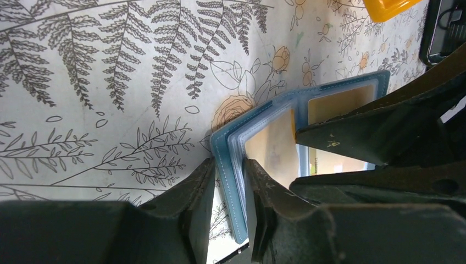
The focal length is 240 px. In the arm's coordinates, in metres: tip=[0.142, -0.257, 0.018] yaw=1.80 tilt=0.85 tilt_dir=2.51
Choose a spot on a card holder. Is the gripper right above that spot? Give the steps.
Card holder: pixel (292, 104)
Where the gripper would land: (229, 163)
Gap right in the picture ≈ 0.059 m
Gap up in the picture ≈ 0.029 m
Picture right, in the arm's axes = (cos(yaw), sin(yaw)) = (cos(1.80), sin(1.80)) = (-0.227, 0.974)
Picture up, in the arm's axes = (-sin(yaw), cos(yaw)) = (-0.974, -0.227)
Move = gap right × picture right + gap up × picture up = 0.059 × (-0.227, 0.974) + 0.029 × (-0.974, -0.227) = (-0.042, 0.051) m
Target = tip + move = (0.142, -0.257) + (-0.042, 0.051) = (0.100, -0.206) m
Length of the move = √((-0.042)² + 0.051²) = 0.066 m
Lined up (within 0.02 m)? 0.066 ≥ 0.02, so no
